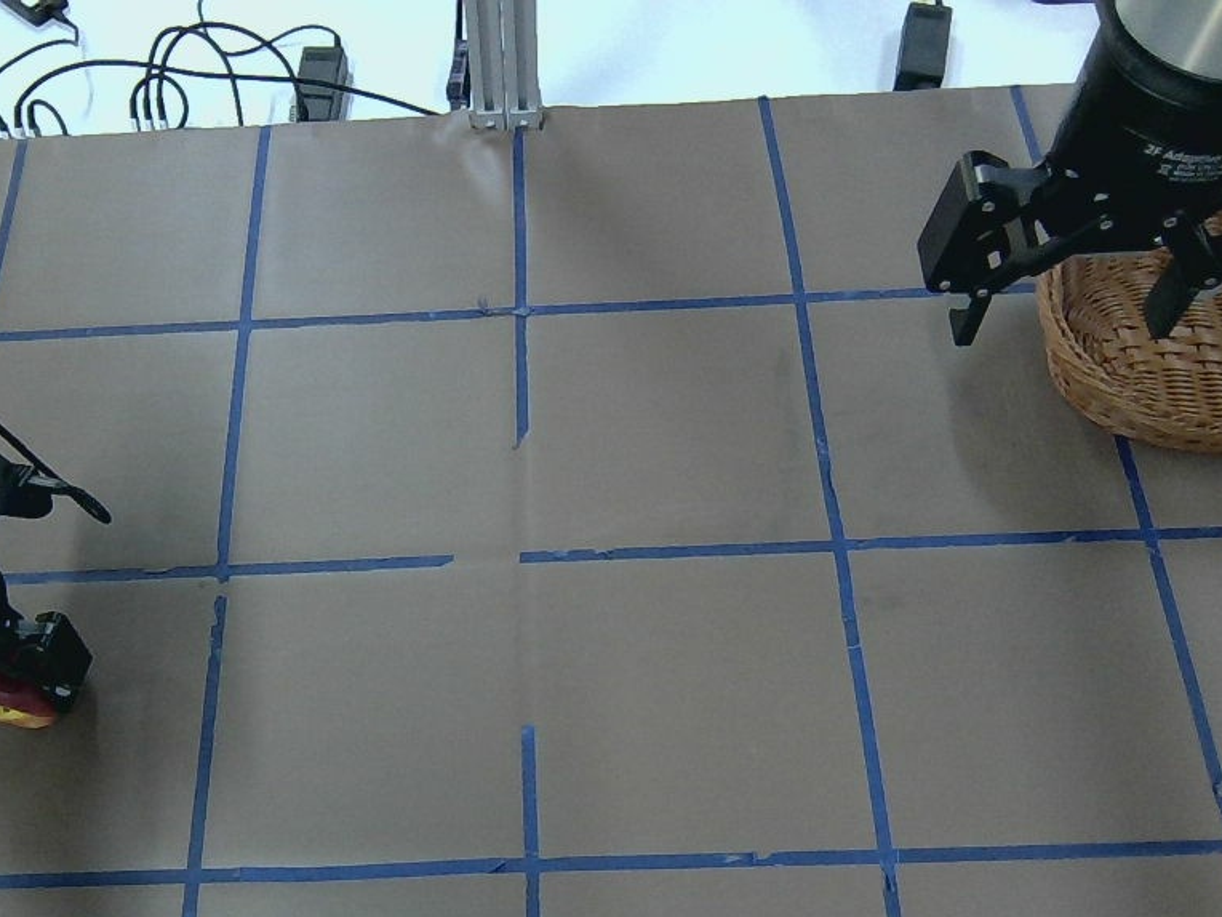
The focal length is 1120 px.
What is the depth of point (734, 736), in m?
0.81
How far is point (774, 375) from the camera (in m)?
0.94
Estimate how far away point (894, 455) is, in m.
0.90
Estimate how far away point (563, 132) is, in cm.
106.0
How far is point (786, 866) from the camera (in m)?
0.78
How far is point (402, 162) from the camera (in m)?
1.06
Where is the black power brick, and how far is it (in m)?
(923, 53), 1.154 m
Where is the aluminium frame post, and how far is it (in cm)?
(503, 39), 97.4 cm
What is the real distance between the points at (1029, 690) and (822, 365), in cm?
31.0
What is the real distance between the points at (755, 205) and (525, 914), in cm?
65.4
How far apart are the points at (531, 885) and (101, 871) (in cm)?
30.7
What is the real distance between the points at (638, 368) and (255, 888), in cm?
51.8
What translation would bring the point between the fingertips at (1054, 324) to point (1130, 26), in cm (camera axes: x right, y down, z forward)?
-5.4, -6.6, -16.1
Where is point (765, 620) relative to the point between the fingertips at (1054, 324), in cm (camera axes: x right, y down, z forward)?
-6.9, 15.7, 30.8
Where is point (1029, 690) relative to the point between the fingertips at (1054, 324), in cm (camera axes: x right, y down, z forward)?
11.8, 20.7, 27.6
